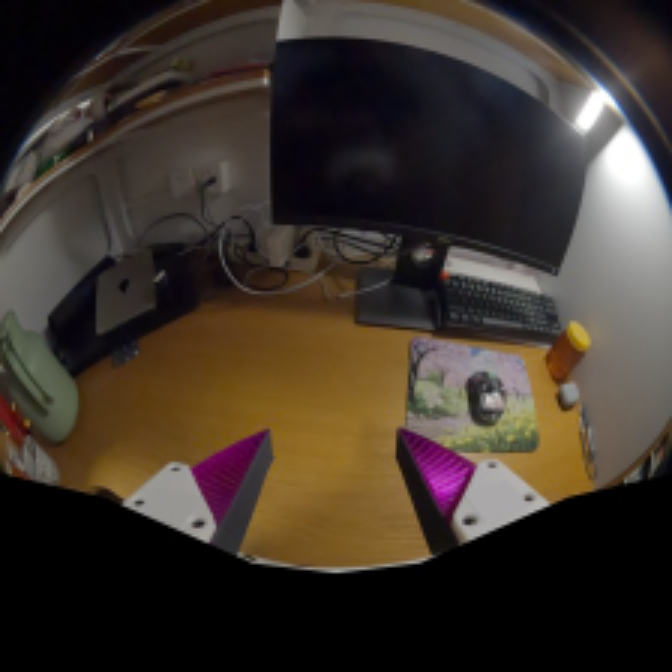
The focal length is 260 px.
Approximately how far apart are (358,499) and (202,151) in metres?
0.802

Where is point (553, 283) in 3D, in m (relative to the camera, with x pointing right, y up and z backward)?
(0.575, 0.137, -0.501)

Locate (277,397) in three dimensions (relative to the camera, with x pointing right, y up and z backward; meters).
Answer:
(-0.089, -0.094, -0.384)

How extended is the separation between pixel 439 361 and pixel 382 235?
1.188ft

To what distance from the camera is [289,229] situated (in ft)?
1.801

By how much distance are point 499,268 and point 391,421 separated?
526 millimetres

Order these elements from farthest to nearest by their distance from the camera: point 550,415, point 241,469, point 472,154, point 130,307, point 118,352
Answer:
point 130,307, point 118,352, point 550,415, point 472,154, point 241,469

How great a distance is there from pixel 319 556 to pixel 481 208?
21.06 inches

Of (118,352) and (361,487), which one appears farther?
(118,352)

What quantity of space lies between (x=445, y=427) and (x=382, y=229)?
1.038ft

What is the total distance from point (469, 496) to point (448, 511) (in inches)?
0.41

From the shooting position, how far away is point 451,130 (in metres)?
0.249

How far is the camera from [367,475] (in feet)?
1.020

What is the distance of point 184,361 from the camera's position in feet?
1.351

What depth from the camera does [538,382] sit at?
1.378 ft

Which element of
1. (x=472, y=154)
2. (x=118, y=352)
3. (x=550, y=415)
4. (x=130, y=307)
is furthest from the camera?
(x=130, y=307)

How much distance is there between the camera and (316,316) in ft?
1.656

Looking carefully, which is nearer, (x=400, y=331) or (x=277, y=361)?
(x=277, y=361)

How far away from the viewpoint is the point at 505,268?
0.605 m

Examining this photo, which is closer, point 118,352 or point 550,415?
point 550,415

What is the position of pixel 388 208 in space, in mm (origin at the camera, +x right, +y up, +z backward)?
(77, 187, -350)

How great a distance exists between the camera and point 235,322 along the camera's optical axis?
1.579 ft

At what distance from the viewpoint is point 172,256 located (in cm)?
60.0
